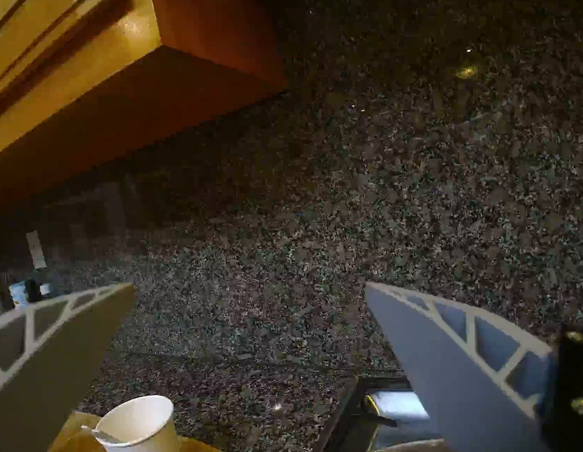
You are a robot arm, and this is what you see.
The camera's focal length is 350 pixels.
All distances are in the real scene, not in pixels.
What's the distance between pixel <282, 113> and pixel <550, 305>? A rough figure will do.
46 centimetres
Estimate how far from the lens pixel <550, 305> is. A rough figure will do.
43 centimetres
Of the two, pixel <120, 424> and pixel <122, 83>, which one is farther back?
Pixel <120, 424>
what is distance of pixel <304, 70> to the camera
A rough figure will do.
49 centimetres
